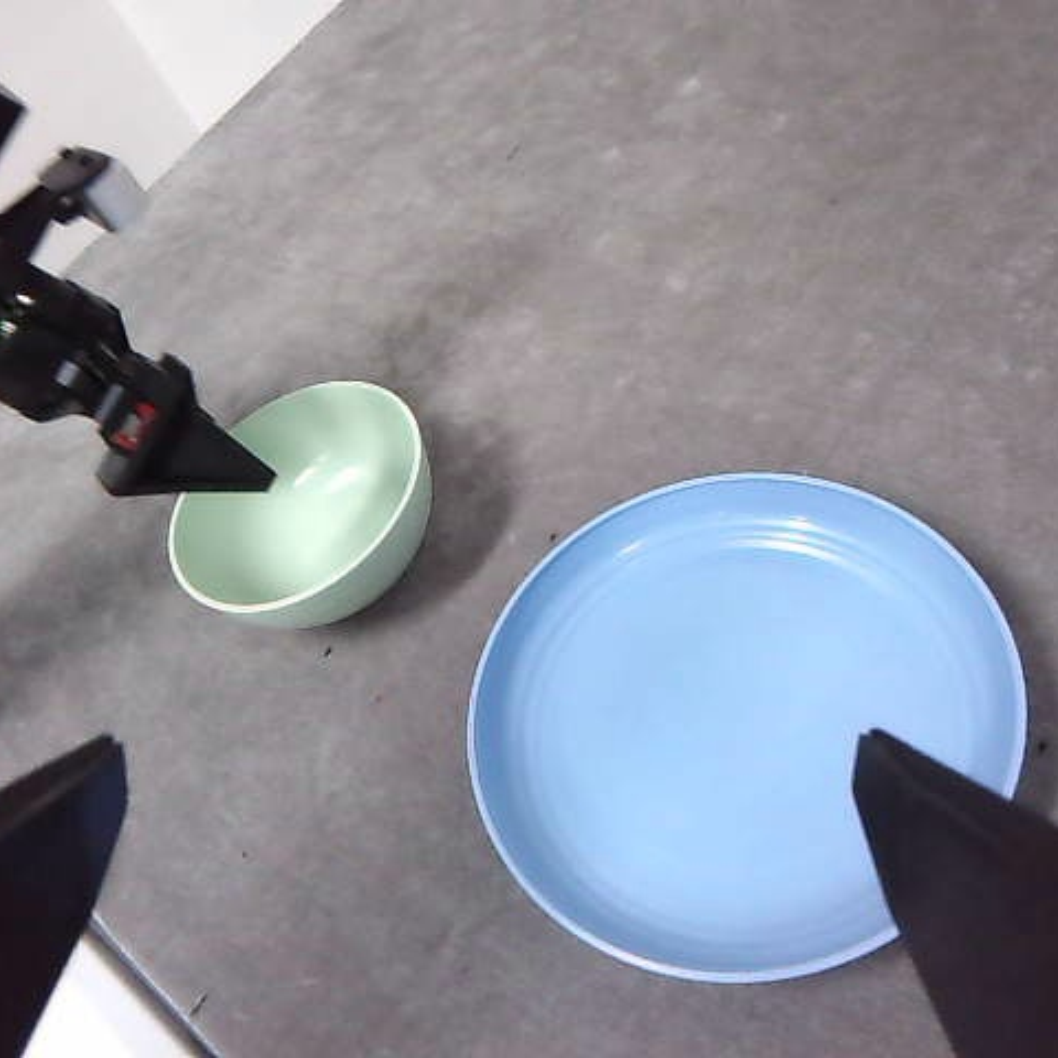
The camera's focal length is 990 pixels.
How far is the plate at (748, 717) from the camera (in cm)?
35.9
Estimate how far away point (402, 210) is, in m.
0.673
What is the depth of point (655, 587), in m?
0.418
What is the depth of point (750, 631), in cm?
39.8
